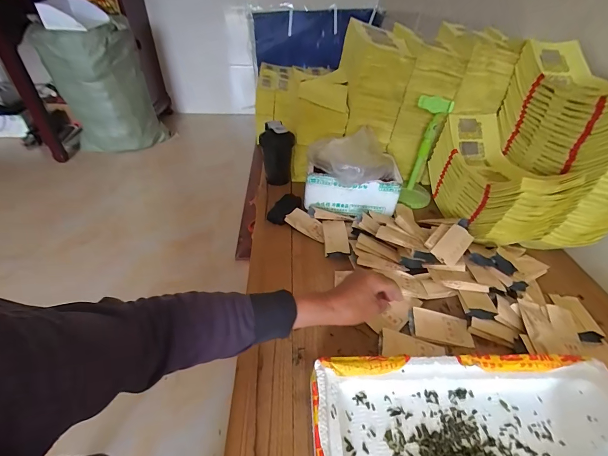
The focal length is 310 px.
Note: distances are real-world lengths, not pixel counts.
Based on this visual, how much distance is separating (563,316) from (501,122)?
490 mm

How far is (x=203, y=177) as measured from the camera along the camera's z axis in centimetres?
176.8

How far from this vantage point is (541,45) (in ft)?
2.255

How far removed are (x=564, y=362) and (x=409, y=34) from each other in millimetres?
755

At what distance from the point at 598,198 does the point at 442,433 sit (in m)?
0.511

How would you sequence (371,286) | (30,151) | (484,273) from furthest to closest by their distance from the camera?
1. (30,151)
2. (484,273)
3. (371,286)

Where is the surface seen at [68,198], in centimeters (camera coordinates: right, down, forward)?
(-125.9, -15.7, 165.9)

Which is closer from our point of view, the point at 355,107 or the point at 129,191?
the point at 355,107

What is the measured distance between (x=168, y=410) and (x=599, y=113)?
1227 millimetres

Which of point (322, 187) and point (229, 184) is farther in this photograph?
point (229, 184)

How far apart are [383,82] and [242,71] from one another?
2134 mm

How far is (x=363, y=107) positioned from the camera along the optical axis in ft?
2.543

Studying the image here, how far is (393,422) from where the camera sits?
410 mm

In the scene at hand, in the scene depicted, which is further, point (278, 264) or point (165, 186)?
point (165, 186)

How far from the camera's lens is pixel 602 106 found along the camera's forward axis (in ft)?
1.771

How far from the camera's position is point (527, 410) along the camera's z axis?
1.430 ft

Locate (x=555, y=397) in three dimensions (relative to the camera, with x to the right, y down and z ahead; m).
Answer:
(0.367, 0.247, 0.453)

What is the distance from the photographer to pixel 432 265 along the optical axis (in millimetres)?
635

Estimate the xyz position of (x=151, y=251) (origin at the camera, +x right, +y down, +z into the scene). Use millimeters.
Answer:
(-644, 100, 1313)

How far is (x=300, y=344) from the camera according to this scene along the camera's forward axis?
508mm

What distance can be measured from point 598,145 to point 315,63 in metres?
2.465

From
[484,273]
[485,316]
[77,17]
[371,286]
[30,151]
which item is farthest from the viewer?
[30,151]

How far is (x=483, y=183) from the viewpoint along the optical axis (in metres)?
0.663
